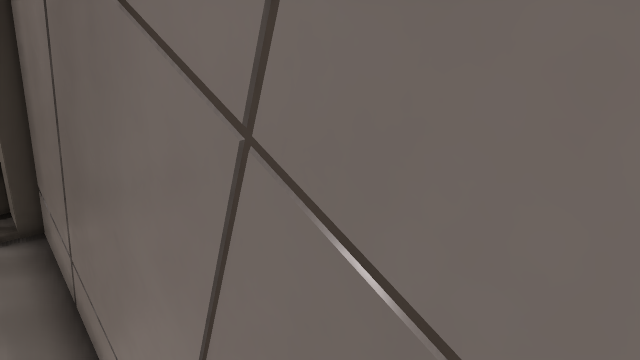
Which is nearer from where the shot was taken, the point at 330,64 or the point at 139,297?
the point at 330,64

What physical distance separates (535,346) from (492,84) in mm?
50

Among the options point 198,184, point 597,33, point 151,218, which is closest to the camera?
point 597,33

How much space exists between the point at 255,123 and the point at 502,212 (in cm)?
8.4

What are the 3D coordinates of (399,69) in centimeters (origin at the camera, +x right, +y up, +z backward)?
(1.7, 2.4, -9.8)

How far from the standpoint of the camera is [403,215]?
106 mm

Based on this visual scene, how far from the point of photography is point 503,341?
9.3 cm

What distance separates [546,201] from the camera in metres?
0.080

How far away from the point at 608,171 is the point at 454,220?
3.1 cm

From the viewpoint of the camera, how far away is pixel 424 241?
4.07 inches

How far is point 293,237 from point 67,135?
289 millimetres

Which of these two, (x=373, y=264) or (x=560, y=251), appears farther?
(x=373, y=264)

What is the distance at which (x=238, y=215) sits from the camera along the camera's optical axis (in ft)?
0.556

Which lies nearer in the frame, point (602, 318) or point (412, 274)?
point (602, 318)

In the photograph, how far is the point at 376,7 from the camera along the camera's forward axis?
99 millimetres

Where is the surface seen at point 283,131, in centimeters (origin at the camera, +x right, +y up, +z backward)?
(-1.1, 1.4, -13.5)

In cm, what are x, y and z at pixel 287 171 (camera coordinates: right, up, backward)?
(-1.0, 0.3, -13.9)

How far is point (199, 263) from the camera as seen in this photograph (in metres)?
0.209

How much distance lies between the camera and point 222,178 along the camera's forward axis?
0.566 feet

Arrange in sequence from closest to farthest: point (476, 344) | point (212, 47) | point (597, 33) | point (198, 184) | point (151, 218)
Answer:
point (597, 33) → point (476, 344) → point (212, 47) → point (198, 184) → point (151, 218)

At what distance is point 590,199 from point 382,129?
0.148 ft

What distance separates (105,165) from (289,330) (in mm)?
194

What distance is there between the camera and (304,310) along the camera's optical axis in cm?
14.9
